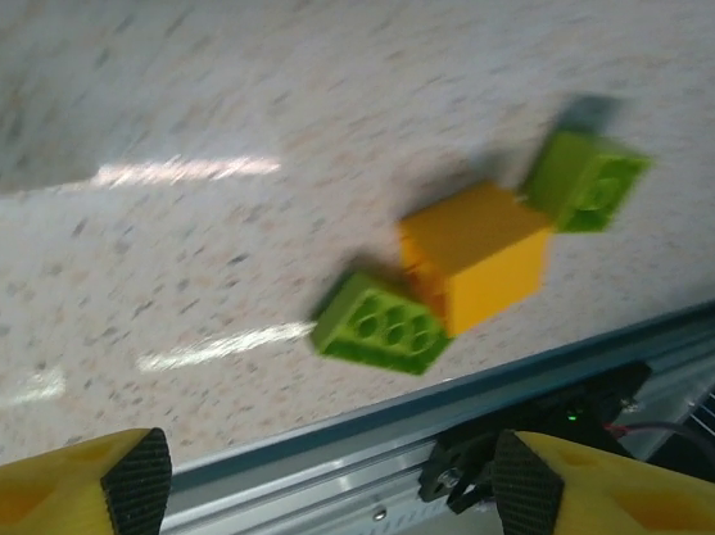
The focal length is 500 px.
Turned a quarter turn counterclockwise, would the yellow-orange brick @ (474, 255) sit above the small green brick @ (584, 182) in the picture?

no

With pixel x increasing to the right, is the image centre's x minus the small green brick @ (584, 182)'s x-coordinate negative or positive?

negative

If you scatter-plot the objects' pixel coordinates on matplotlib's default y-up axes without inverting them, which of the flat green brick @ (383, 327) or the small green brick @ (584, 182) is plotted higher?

the flat green brick

